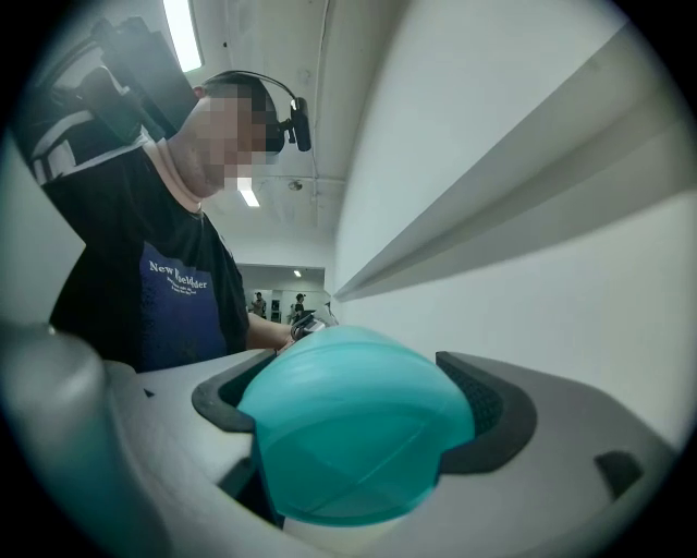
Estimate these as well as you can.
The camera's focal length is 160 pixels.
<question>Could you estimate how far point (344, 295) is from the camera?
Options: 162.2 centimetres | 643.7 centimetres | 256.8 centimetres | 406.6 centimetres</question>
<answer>256.8 centimetres</answer>
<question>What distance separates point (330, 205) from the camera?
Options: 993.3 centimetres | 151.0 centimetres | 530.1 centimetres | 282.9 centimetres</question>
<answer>282.9 centimetres</answer>
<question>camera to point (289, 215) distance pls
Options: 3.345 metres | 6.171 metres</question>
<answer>3.345 metres</answer>
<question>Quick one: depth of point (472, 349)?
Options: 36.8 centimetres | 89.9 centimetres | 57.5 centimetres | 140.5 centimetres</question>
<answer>36.8 centimetres</answer>
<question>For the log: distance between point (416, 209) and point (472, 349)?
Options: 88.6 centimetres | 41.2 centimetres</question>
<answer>41.2 centimetres</answer>
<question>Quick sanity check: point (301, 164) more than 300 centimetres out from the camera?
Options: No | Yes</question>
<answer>No</answer>
